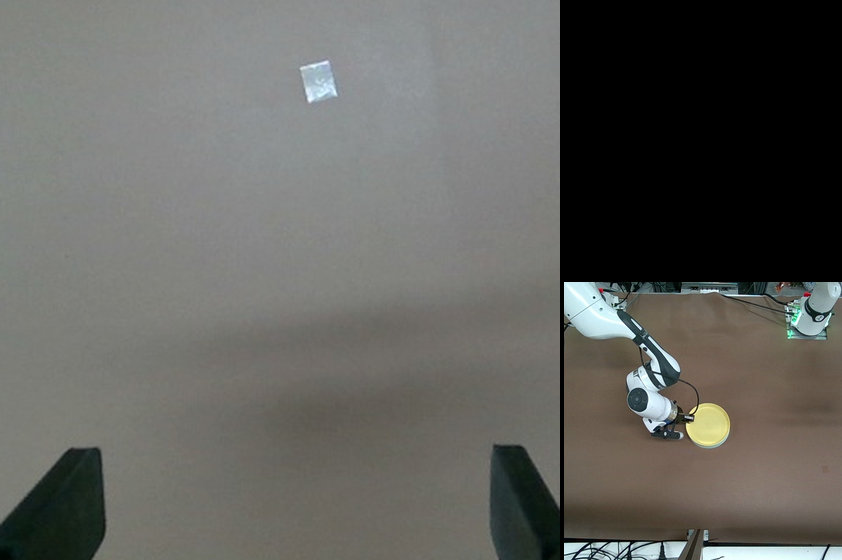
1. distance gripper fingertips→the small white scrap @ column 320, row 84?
39.8 cm
